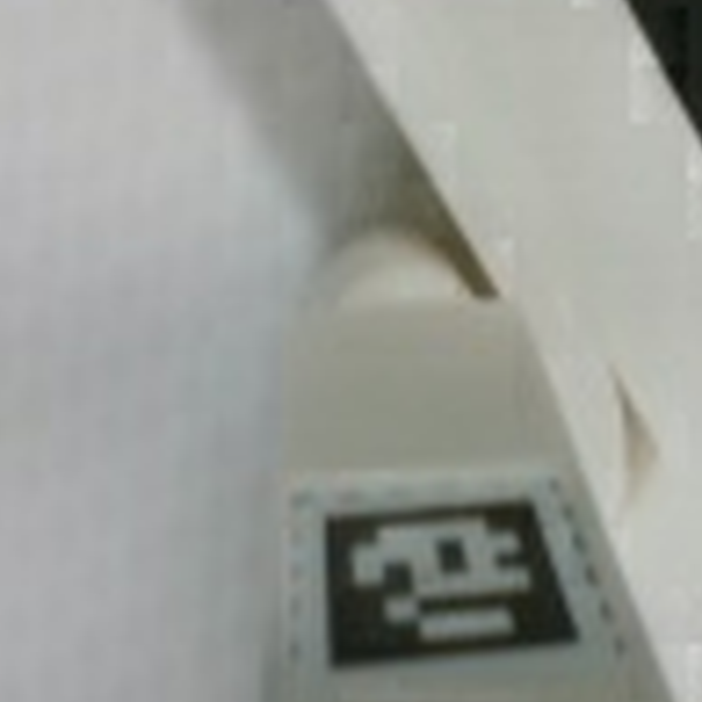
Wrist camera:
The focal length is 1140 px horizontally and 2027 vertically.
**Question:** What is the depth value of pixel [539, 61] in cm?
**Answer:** 15.3

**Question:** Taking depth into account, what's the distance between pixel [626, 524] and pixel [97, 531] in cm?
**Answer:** 8.2

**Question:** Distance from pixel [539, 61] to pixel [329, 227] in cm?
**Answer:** 4.0

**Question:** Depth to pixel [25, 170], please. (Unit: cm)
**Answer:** 17.7

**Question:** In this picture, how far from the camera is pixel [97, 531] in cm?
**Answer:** 18.2

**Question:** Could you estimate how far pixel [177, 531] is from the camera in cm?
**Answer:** 18.3

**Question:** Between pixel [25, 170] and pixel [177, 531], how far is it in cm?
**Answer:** 3.9

